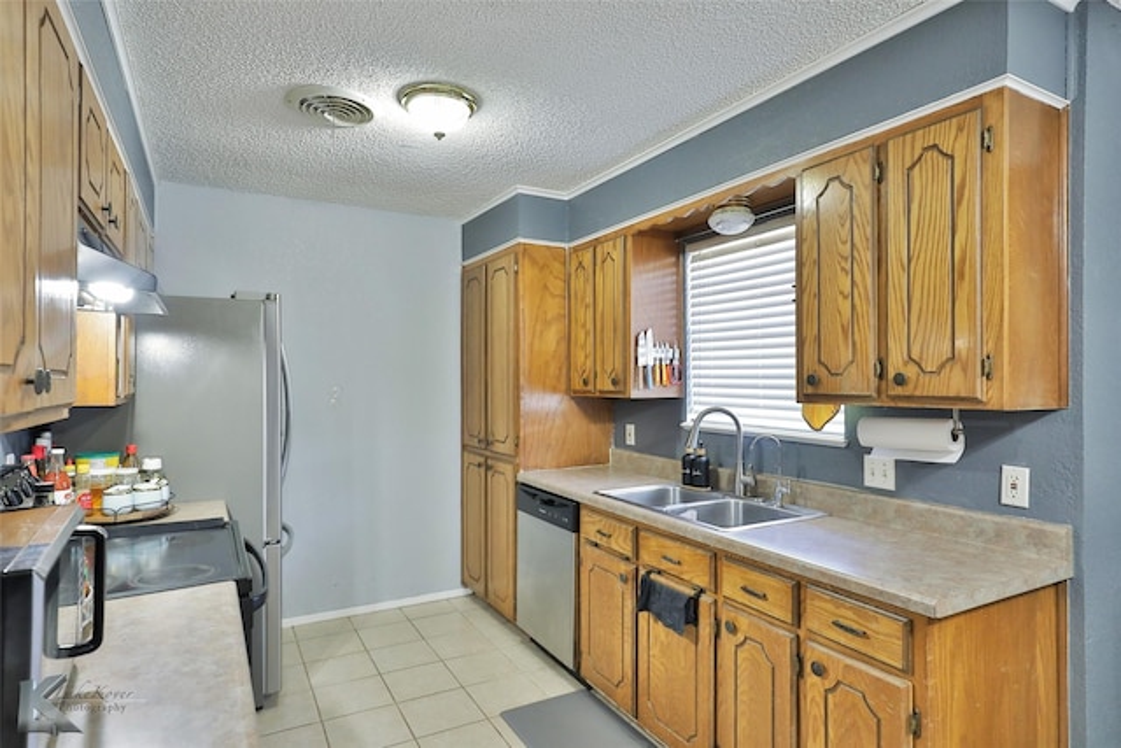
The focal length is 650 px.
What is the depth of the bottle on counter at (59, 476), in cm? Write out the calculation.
Opposite edges: (52, 448), (64, 504)
True size ≈ 19.0 cm
Size in pixels = √((64 - 52)² + (504 - 448)²) = 57 px
Distance = focal length × true size / size in pixels = 650 × 19.0 / 57 = 216.7 cm
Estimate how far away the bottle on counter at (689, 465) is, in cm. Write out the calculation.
Opposite edges: (689, 448), (686, 485)
True size ≈ 17.0 cm
Size in pixels = √((689 - 686)² + (485 - 448)²) = 37 px
Distance = focal length × true size / size in pixels = 650 × 17.0 / 37 = 298.6 cm
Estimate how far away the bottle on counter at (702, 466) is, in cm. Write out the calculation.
Opposite edges: (701, 443), (702, 488)
True size ≈ 20.3 cm
Size in pixels = √((702 - 701)² + (488 - 443)²) = 45 px
Distance = focal length × true size / size in pixels = 650 × 20.3 / 45 = 293.2 cm
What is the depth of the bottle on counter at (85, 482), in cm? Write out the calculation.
Opposite edges: (81, 459), (85, 512)
True size ≈ 19.1 cm
Size in pixels = √((85 - 81)² + (512 - 459)²) = 53 px
Distance = focal length × true size / size in pixels = 650 × 19.1 / 53 = 234.2 cm
